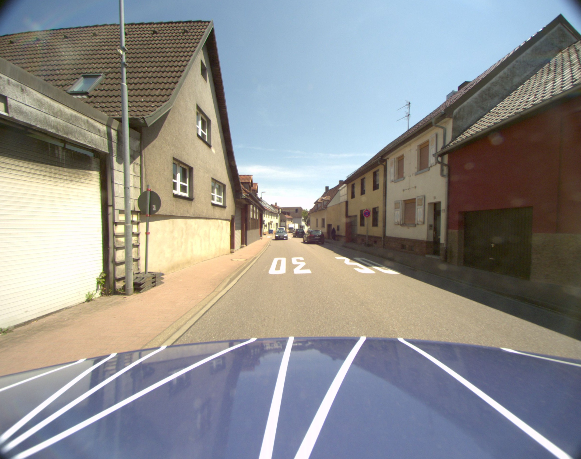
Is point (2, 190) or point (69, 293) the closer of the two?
point (2, 190)

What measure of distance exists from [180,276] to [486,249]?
1060 centimetres

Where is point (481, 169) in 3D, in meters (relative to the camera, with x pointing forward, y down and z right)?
(7.37, -2.08, 6.63)

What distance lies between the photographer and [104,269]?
4547 millimetres

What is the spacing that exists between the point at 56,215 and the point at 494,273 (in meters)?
11.7

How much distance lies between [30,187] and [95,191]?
39.1 inches

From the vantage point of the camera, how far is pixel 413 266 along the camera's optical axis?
8.96 metres

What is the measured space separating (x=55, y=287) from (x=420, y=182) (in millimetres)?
13276

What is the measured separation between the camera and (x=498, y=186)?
22.3ft

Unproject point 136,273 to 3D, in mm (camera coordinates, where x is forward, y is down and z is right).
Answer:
(5365, 1115, -3891)

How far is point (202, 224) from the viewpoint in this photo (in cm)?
893

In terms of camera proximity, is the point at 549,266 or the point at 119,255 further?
the point at 549,266

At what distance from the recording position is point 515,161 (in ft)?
20.8

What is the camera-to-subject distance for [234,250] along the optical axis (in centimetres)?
1373

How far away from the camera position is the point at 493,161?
698 cm

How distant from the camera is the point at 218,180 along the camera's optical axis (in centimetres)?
1044

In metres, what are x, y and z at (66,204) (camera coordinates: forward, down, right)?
(3.96, -0.46, -4.15)

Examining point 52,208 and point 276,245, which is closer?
point 52,208

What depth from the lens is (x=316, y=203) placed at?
3753 centimetres

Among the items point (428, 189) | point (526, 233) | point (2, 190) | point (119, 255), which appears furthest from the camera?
point (428, 189)

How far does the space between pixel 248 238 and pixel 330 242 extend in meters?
9.21

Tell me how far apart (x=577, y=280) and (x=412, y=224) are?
6.96 metres

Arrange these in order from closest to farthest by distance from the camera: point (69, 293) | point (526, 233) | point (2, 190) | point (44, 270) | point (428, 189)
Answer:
point (2, 190) < point (44, 270) < point (69, 293) < point (526, 233) < point (428, 189)
